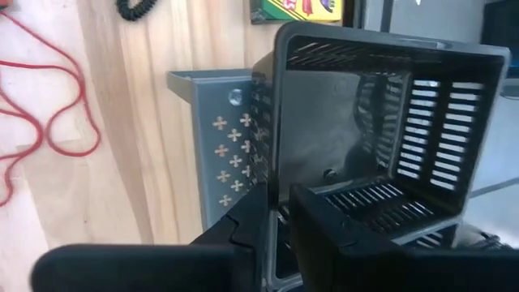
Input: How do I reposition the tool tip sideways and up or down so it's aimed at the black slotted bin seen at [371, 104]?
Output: Right 74 millimeters, up 18 millimeters.
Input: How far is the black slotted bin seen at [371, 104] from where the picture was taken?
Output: 195 millimeters.
